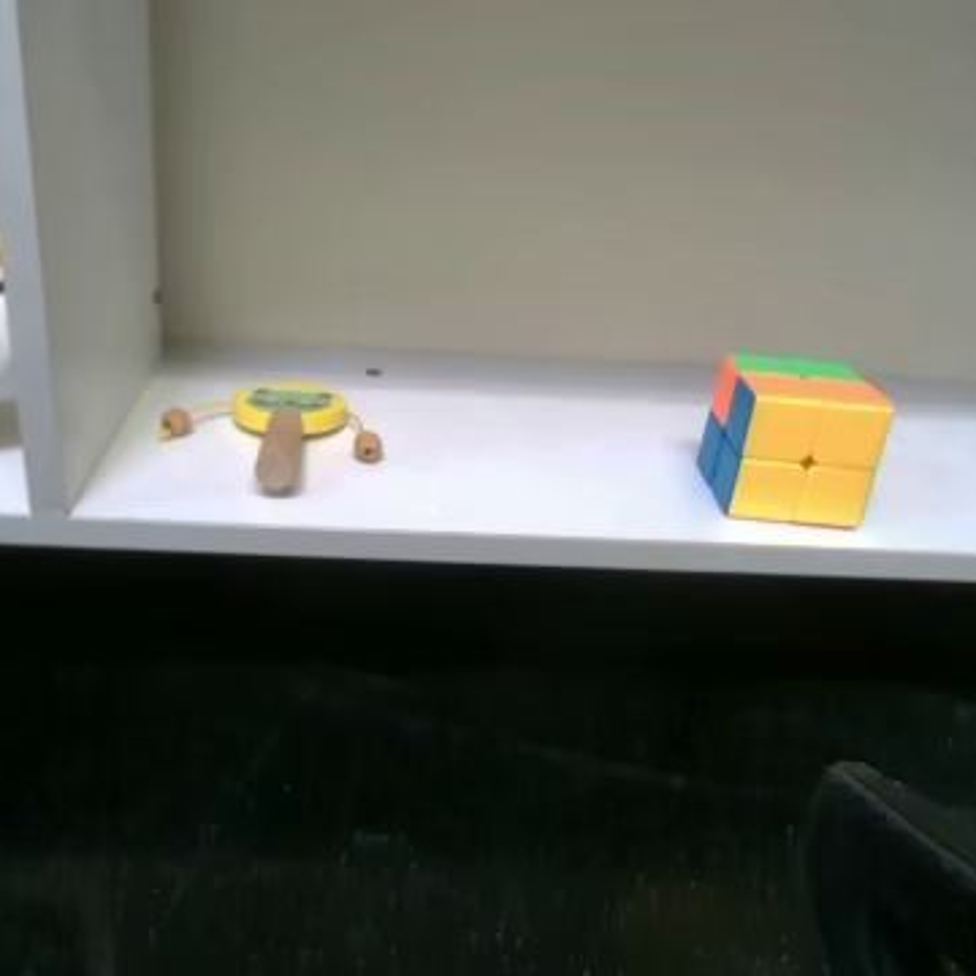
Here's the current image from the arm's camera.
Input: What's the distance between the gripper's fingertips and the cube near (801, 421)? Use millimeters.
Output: 282 millimeters from the fingertips.
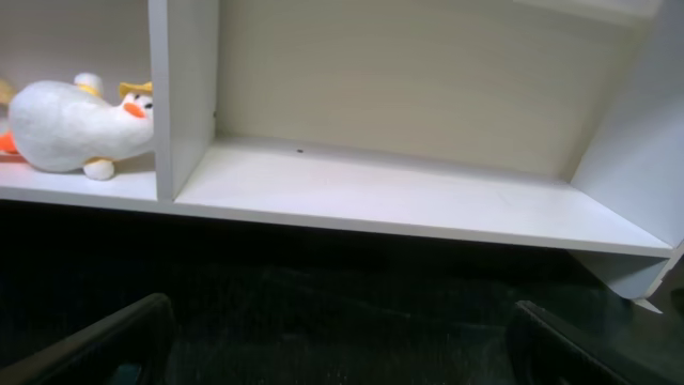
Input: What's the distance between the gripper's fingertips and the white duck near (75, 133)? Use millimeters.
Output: 306 millimeters from the fingertips.
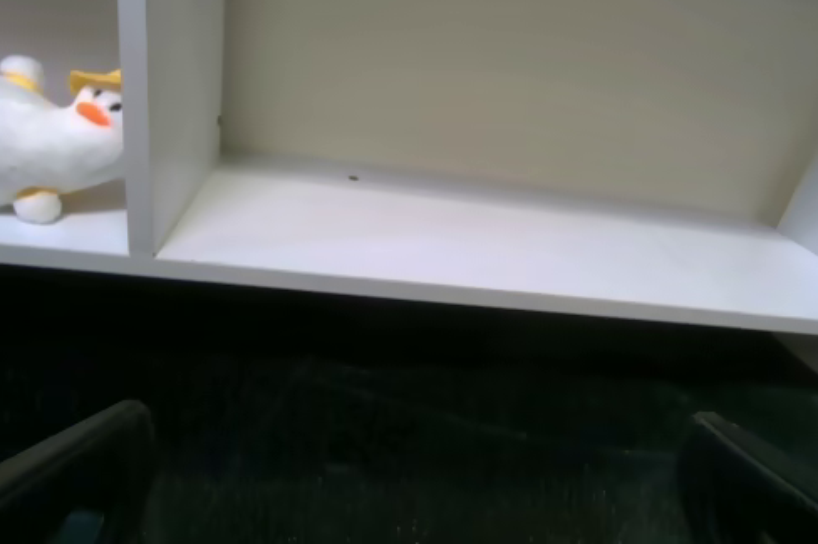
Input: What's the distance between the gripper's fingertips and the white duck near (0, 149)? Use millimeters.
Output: 306 millimeters from the fingertips.
